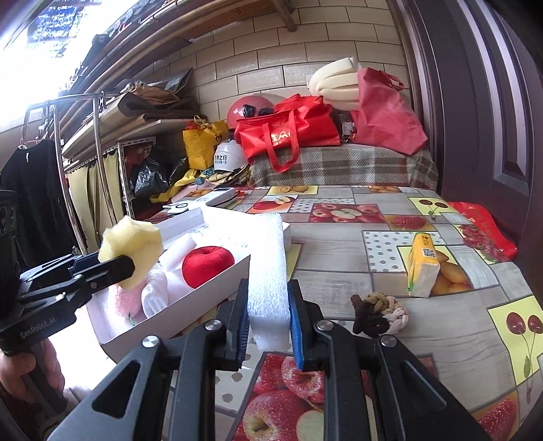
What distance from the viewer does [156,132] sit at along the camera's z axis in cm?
103.8

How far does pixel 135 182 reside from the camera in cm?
101.5

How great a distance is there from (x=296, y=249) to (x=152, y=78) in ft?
5.51

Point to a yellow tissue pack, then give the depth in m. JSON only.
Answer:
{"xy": [423, 269], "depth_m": 0.181}

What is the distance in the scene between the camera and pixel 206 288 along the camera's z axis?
20.8cm

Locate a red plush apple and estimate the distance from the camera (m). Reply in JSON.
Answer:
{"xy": [206, 265], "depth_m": 0.224}

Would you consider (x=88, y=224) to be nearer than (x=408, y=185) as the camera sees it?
No

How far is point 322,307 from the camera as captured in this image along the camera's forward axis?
21.3cm

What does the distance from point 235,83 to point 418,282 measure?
1276mm

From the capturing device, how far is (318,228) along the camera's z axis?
0.40 metres

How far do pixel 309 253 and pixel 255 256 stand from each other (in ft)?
0.70

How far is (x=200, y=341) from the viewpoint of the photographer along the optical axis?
65mm

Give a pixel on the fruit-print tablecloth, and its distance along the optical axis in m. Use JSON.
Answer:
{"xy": [424, 327], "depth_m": 0.152}

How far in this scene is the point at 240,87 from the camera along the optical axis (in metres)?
1.04

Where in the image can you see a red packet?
[483,227]

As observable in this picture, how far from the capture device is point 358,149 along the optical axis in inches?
26.94

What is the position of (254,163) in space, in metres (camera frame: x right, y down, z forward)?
(-0.070, -0.237, 0.847)

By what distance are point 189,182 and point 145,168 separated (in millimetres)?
296

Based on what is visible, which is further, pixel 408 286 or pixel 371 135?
pixel 371 135

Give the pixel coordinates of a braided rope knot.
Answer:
(376, 311)

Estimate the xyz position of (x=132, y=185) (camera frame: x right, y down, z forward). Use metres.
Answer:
(-0.793, -0.212, 1.011)

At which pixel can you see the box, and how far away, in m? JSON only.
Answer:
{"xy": [203, 293], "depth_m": 0.206}

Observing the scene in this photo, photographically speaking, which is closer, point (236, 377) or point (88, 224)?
point (236, 377)
